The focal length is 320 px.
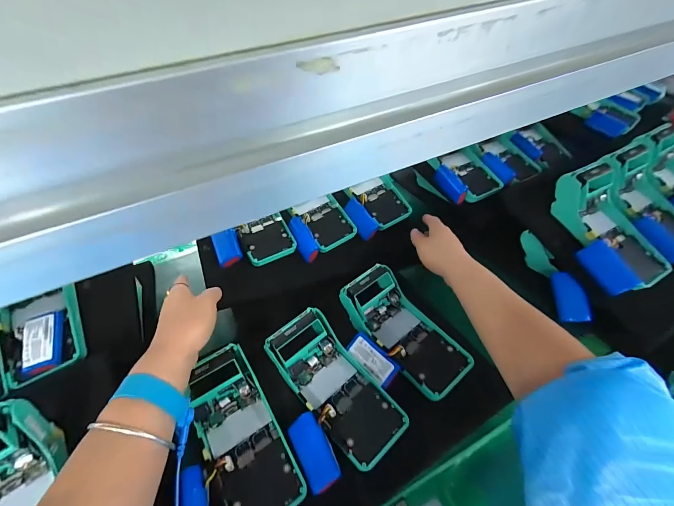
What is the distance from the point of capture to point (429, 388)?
1.176ft

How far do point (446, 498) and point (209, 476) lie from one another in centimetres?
24.0

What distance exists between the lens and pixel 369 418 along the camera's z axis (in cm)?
34.5

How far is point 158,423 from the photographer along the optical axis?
10.73 inches

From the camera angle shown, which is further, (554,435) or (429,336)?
(429,336)

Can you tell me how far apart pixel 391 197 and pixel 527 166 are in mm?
286

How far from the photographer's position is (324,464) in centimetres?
31.2

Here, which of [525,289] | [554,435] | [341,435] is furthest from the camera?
[525,289]

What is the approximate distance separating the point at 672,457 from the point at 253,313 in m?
0.442

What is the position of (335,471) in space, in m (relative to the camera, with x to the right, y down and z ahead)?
(-0.002, 0.210, 0.307)

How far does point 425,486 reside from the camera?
33.1 centimetres

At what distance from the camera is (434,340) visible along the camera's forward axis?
40.8 cm

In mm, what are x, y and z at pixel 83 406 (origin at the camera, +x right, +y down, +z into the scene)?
(-248, 150, 311)

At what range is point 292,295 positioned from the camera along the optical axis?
1.670ft

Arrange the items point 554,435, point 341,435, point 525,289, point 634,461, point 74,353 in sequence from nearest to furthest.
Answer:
point 634,461 → point 554,435 → point 341,435 → point 74,353 → point 525,289

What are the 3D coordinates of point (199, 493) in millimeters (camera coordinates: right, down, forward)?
(-130, 228, 301)

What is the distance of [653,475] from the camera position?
175mm

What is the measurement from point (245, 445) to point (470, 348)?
0.952ft

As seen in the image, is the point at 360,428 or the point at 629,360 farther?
the point at 360,428

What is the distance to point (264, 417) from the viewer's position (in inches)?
14.01

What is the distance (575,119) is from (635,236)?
1.384ft

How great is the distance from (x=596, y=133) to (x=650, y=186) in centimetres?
24.7

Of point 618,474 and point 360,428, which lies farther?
point 360,428
